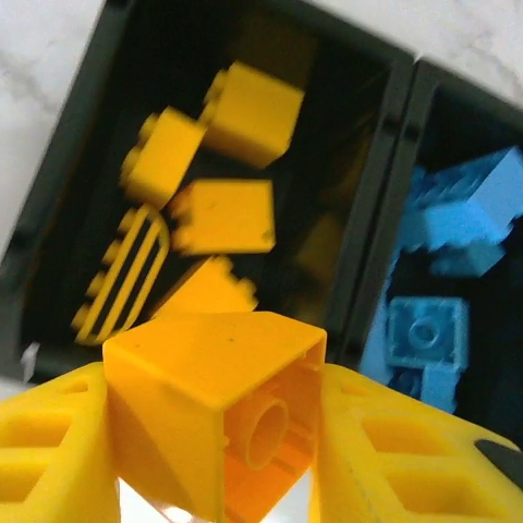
[request] Shove the blue lego near <427, 327> away from the yellow studded plastic brick near <251, 109>: does it go right or left in this picture?
(A) right
(B) left
[reply] A
[request] A curtain drawn sideways across the camera's view hides the yellow studded plastic brick near <251, 109> sooner than the blue lego near <427, 327>. Was it drawn from the right or left?
(A) left
(B) right
[reply] A
[request] In image coordinates where y increases downward, which object has the bigger y value: the blue lego near <427, 327> or the yellow studded plastic brick near <251, 109>?
(A) the blue lego
(B) the yellow studded plastic brick
[reply] A
